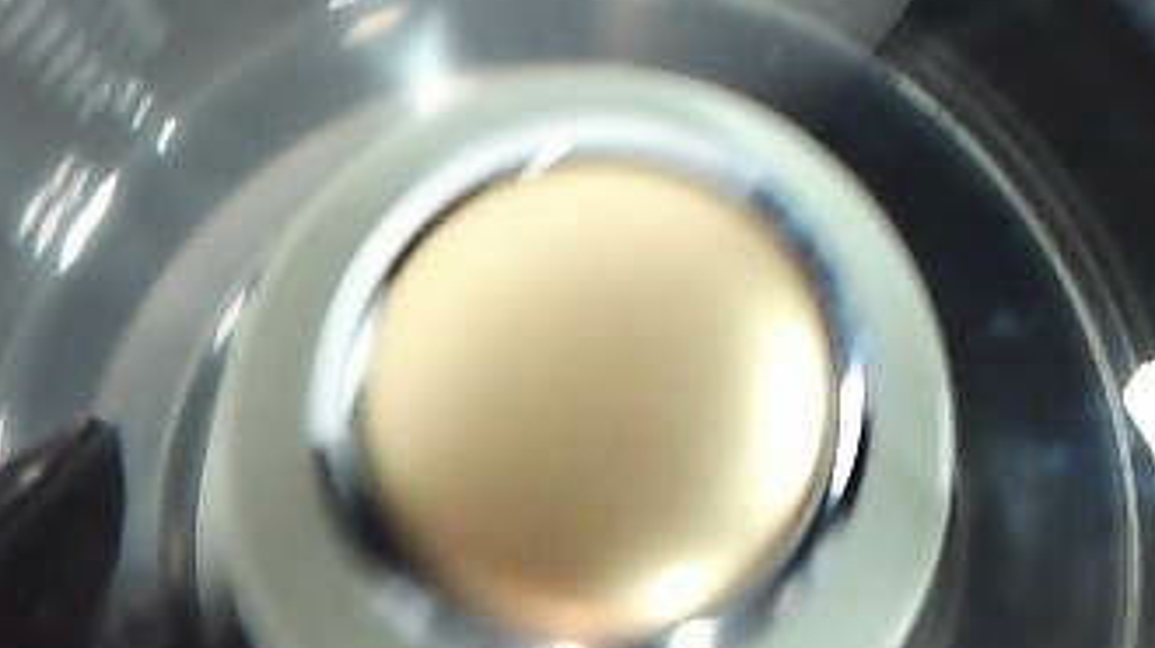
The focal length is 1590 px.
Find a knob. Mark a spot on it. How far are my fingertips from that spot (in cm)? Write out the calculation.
Where the fingertips would meet: pixel (658, 463), depth ≈ 13.3 cm
Knob: pixel (603, 495), depth ≈ 12.5 cm
Ahead = object depth − fingertip depth = 12.5 − 13.3 = -0.8 cm
Right of the fingertips ≈ -0.4 cm
Down from the fingertips ≈ 0.1 cm
Straight-line distance = √(ahead² + right² + down²) = √((-0.8)² + (-0.4)² + 0.1²) = 0.9 cm
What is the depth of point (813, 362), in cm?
13.0
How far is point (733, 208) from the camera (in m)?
0.133
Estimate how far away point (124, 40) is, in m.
0.215
